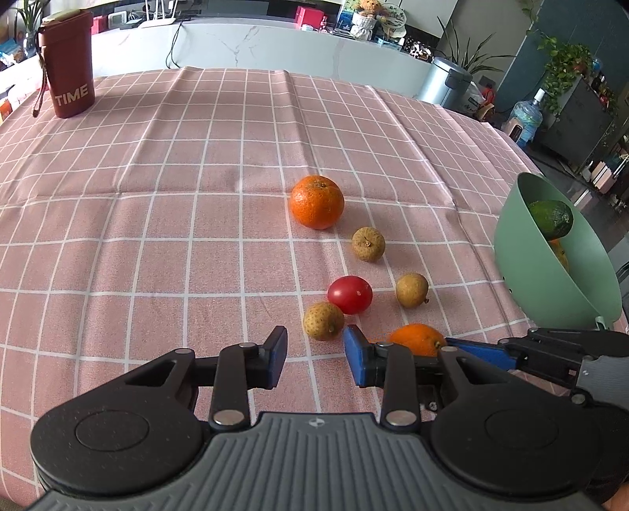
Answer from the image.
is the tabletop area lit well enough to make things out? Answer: Yes, it's bright and evenly lit, with only soft shadows.
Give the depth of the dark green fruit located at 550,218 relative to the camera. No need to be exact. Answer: 17 cm from the camera.
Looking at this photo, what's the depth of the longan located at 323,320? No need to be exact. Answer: That's 17 cm.
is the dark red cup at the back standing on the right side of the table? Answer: No, the dark red cup is at the back left of the table.
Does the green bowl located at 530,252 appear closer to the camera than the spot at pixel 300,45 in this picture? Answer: yes
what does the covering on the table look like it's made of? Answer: It looks like woven fabric, with visible creases and folds.
